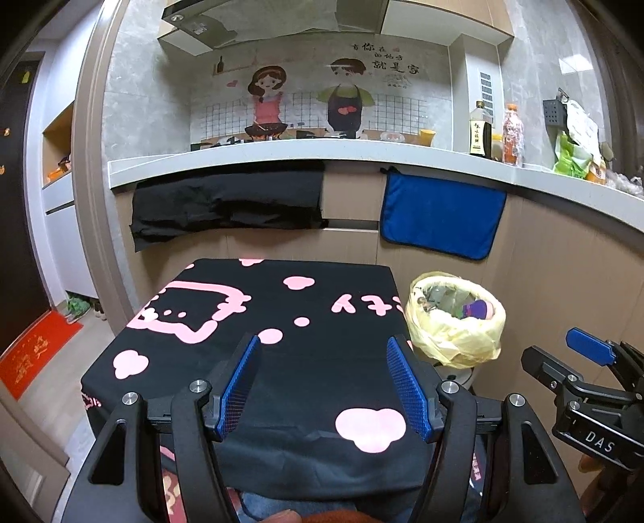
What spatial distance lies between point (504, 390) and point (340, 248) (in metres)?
0.664

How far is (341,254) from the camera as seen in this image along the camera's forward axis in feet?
2.274

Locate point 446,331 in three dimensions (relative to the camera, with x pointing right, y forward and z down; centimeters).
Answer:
(23.7, 42.5, 11.4)

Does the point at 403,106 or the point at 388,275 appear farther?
the point at 403,106

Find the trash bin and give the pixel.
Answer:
(456, 322)

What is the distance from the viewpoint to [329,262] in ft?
2.294

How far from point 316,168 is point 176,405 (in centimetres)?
62.2

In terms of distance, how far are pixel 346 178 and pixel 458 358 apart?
1.630 feet

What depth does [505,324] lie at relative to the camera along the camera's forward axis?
0.591 m

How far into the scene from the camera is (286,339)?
16.61 inches

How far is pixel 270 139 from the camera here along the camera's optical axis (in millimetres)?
1081

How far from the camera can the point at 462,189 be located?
0.576 metres

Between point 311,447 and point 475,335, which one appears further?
point 475,335

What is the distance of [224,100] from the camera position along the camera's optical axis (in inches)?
39.14

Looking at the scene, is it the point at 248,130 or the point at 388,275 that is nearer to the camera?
the point at 388,275

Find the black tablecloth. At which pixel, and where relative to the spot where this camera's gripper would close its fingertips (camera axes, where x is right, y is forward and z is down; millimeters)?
(258, 322), offset (-125, 331, 63)

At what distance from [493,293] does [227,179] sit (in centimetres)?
88.7

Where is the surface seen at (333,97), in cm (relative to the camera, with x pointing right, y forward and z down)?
(4.9, 96.9, -83.3)

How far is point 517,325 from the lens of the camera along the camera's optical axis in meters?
0.529
